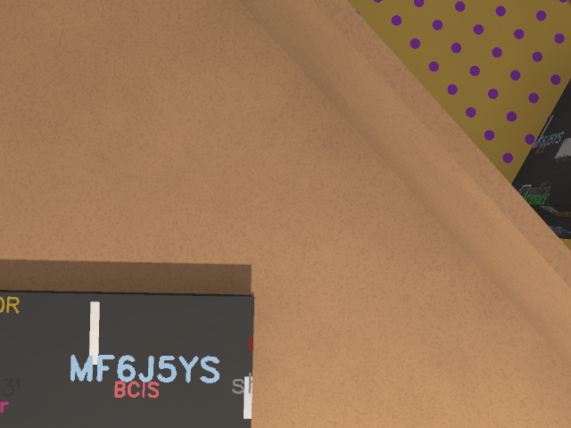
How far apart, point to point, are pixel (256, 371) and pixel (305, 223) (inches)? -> around 3.2 inches
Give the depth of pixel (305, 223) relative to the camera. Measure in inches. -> around 17.4 inches
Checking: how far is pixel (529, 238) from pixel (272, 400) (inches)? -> around 6.9 inches
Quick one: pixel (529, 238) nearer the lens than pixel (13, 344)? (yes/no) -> yes
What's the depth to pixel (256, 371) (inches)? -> around 17.3 inches
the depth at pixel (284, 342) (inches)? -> around 17.3 inches
